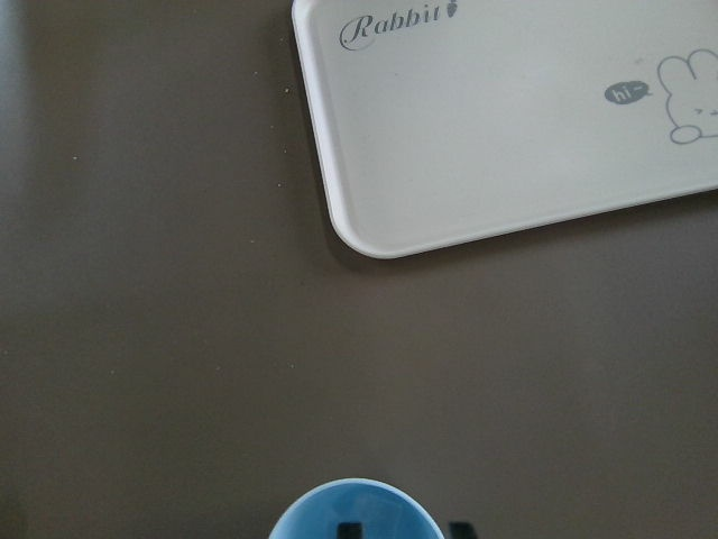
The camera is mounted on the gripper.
Query: Please identify which of the point at 366,135 and the point at 683,309 is nearest the camera.
Result: The point at 683,309
Query: Give an estimate of the distance between the point at 154,371 and the point at 683,309. Report lengths in millimeters. Write numbers in words.
Result: Three hundred twelve millimetres
Query: What's the distance from my viewpoint to the point at 309,367? Report lengths in millimeters. Write numbers in words.
Result: Three hundred five millimetres
Query: Checking: how far is the point at 154,371 from my camera right now? Report lengths in millimeters. Write numbers in words.
Result: Three hundred fourteen millimetres
Query: Has the point at 642,208 got more than 100 millimetres of space between it and the camera? Write 1 for yes and 0 for no.
Result: 1
Query: how far is the point at 594,215 from the point at 558,98 in real life
Report lengths in millimeters. Write numbers in words.
Result: Eighty-three millimetres
Query: Find the real distance, not the image one, between the point at 642,208 and the point at 309,367. Report lengths in millimeters. Write numbers in words.
Result: Two hundred twenty-two millimetres
